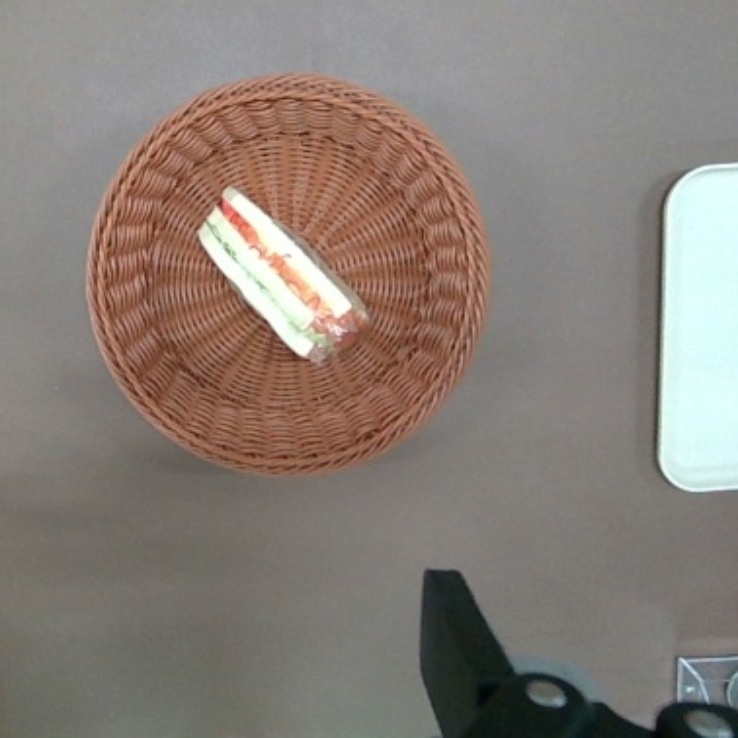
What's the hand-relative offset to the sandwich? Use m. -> Head 0.03 m right, 0.04 m up and 0.36 m forward.
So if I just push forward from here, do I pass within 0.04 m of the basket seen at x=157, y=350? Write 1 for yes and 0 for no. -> 0
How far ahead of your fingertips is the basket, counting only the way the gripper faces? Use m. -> The basket is 0.44 m ahead.
